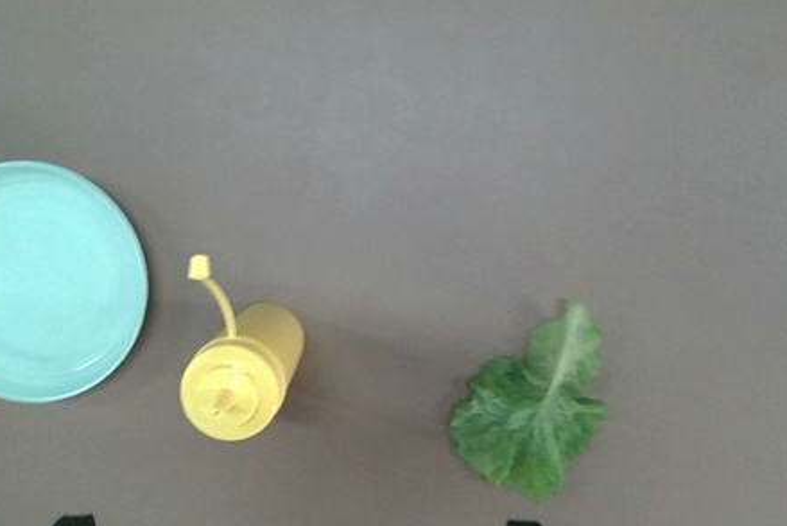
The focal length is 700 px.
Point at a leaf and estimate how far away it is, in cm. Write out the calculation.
Position in the image: (526, 420)
Edges: (485, 479), (592, 319)
Size in pixels = √((592 − 485)² + (479 − 319)²) = 192 px
True size ≈ 16.1 cm
Distance = focal length × true size / size in pixels = 700 × 16.1 / 192 = 58.7 cm
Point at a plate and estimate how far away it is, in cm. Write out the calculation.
Position in the image: (29, 289)
Edges: (28, 162), (28, 401)
Size in pixels = 401 − 162 = 239 px
True size ≈ 19.9 cm
Distance = focal length × true size / size in pixels = 700 × 19.9 / 239 = 58.3 cm
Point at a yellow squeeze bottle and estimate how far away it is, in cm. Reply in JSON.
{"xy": [235, 381], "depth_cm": 41.9}
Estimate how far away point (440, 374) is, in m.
0.59
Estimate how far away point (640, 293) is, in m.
0.57
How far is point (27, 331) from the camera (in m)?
0.59
